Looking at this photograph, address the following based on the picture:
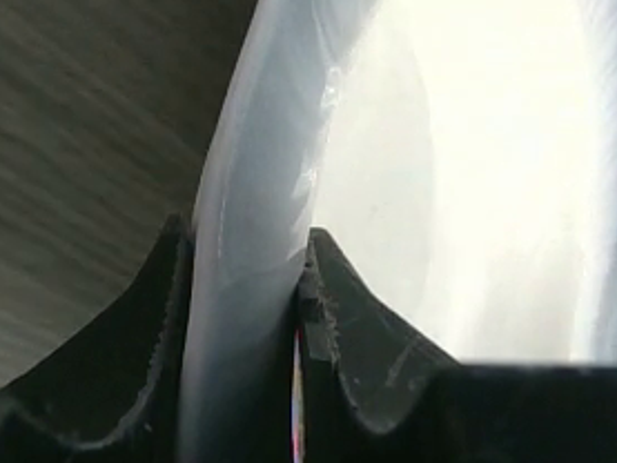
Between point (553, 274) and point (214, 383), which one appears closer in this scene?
point (214, 383)

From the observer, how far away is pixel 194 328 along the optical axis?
102 millimetres

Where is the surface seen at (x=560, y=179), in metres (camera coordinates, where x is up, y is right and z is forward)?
(0.014, 0.066, 0.234)

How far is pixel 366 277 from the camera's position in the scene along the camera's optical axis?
0.198m

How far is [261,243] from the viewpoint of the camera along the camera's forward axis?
112 millimetres

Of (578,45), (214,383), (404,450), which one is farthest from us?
(578,45)

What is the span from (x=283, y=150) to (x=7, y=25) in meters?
0.077

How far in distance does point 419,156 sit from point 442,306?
0.045 metres

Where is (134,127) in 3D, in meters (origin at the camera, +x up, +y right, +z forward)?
(0.022, -0.037, 0.183)

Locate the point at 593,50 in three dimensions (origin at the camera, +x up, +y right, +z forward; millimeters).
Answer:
(45, 71, 216)

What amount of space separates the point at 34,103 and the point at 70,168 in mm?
16

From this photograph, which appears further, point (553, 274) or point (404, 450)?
point (553, 274)

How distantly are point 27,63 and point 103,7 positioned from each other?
19mm

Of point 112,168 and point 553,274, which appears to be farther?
point 553,274

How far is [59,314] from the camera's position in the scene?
0.188 metres

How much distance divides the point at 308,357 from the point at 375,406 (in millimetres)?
18

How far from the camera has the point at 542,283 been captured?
0.793ft

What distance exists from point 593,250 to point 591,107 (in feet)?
0.132

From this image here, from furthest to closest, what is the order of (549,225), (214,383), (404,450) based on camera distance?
(549,225) > (214,383) > (404,450)

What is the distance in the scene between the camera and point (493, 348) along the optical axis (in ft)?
0.786

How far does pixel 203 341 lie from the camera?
103 millimetres

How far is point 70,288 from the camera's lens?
18.7cm

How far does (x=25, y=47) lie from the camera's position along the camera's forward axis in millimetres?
163
